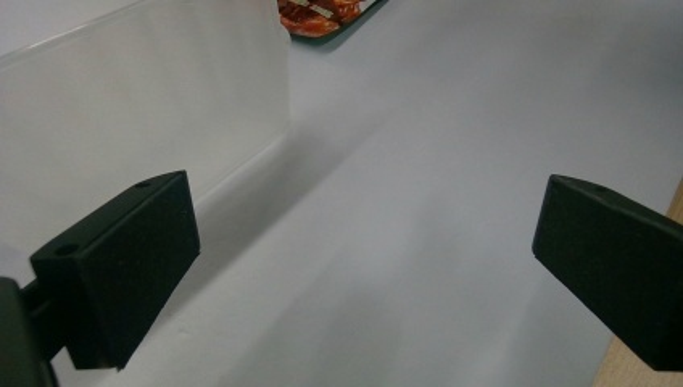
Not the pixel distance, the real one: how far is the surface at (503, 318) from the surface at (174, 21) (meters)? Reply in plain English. From the surface at (503, 318) to the surface at (174, 21) it is 0.16 meters.
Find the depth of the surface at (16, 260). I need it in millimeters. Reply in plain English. From the lens, the surface at (16, 260) is about 155 millimeters away.
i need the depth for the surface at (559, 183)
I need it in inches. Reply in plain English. Relative to the camera, the surface at (559, 183) sits at a depth of 3 inches.
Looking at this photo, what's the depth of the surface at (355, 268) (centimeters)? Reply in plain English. The range from the camera to the surface at (355, 268) is 15 centimeters.
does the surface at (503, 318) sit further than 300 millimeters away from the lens No
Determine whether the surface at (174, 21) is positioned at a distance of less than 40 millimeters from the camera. No
